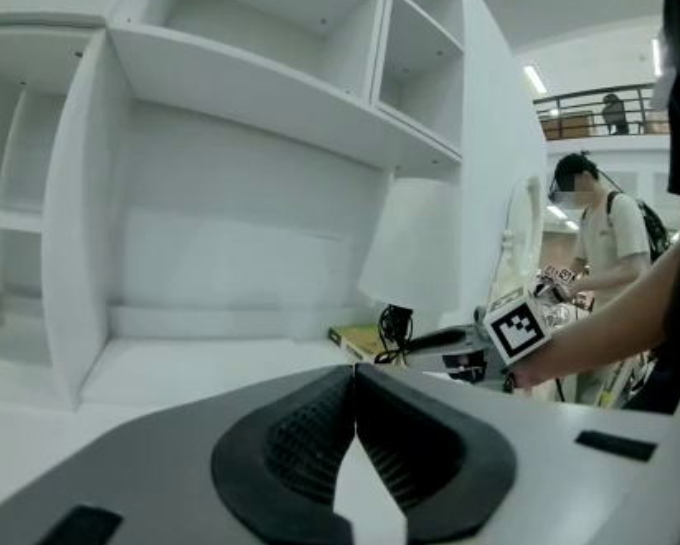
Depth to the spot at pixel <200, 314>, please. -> About 20.2 inches
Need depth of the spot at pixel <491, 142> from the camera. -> About 38.1 inches
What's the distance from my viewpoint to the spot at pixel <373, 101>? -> About 14.6 inches
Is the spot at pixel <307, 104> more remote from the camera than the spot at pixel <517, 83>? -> No
